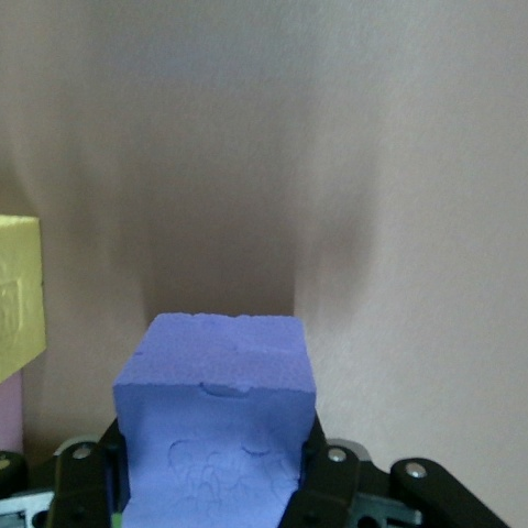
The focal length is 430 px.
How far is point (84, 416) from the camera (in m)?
0.208
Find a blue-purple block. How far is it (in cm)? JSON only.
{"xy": [215, 393], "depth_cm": 12.0}
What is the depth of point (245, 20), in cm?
16.3
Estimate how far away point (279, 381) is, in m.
0.123
